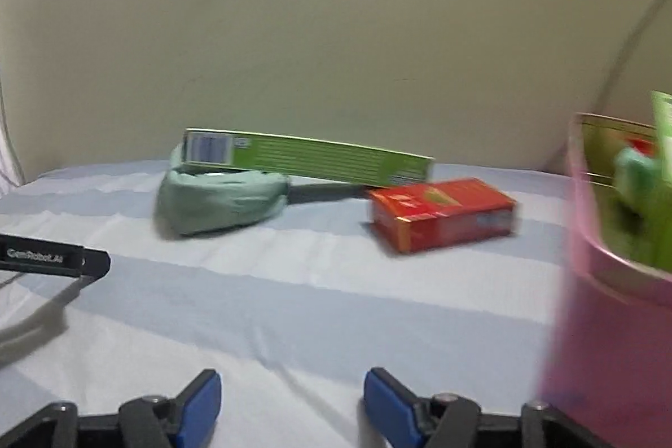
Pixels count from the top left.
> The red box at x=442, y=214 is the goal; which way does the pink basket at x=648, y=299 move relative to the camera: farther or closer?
Farther
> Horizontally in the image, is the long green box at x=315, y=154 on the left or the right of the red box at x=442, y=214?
Left
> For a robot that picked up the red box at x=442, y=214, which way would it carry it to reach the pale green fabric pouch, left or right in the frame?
Left
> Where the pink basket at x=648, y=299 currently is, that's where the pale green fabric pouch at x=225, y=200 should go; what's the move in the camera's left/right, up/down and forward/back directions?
142 millimetres to the right, 64 millimetres down and 214 millimetres back
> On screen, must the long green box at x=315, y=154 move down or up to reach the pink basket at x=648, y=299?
Down
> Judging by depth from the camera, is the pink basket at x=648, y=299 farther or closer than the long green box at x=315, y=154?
Closer
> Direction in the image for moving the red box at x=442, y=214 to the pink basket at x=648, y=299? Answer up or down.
Down
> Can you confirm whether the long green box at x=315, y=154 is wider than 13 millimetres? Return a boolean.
True
